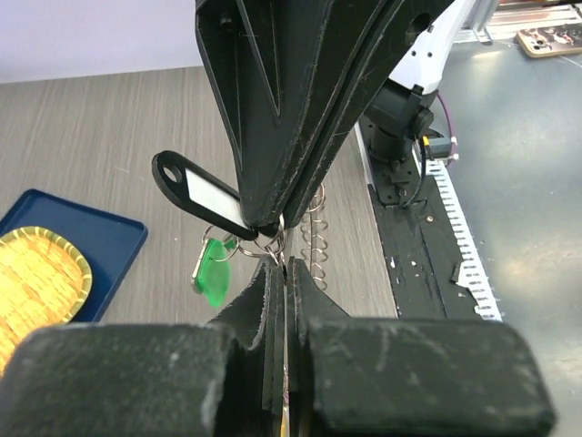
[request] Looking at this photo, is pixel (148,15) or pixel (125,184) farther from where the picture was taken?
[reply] pixel (148,15)
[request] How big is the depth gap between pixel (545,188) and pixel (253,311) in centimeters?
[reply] ~44.9 cm
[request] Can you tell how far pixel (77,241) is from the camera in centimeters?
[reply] ~51.5 cm
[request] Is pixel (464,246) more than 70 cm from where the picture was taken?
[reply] no
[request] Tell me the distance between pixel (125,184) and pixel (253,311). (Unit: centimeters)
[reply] ~54.4 cm
